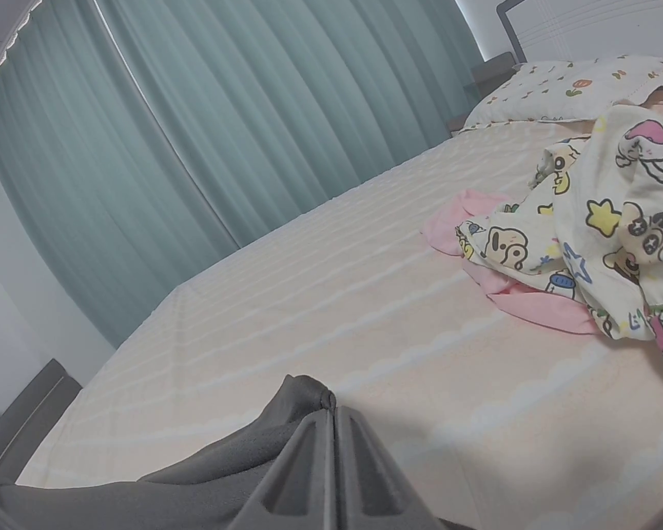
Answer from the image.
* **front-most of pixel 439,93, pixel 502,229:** Pixel 502,229.
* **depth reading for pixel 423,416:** 16 centimeters.
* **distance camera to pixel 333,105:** 127 centimeters.
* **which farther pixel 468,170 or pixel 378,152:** Pixel 378,152.
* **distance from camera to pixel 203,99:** 122 centimeters.
